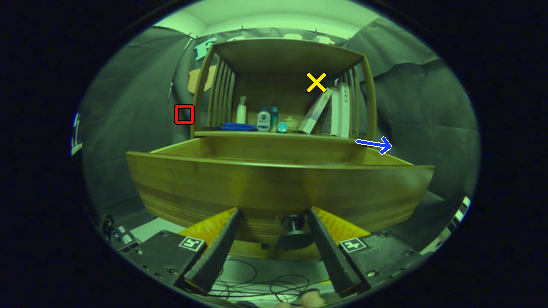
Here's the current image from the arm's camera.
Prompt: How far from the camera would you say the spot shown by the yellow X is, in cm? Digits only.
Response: 62.5

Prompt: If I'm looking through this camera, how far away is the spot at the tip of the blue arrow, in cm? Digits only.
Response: 76.4

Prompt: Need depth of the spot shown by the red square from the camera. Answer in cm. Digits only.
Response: 90.0

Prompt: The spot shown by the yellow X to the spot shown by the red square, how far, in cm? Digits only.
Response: 102.7

